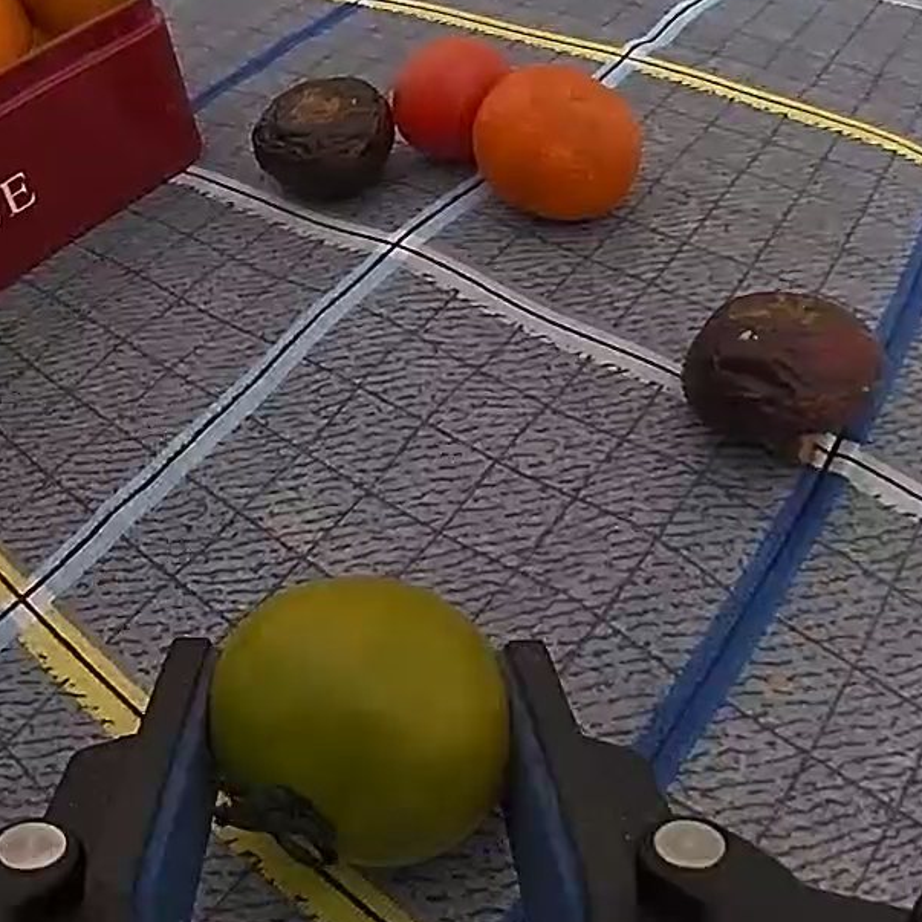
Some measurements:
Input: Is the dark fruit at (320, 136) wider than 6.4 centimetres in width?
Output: nope
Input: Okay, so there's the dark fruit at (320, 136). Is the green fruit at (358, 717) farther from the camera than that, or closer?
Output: closer
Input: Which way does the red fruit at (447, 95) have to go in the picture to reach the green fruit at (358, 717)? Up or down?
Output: down
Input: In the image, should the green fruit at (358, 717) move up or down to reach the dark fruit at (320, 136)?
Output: up
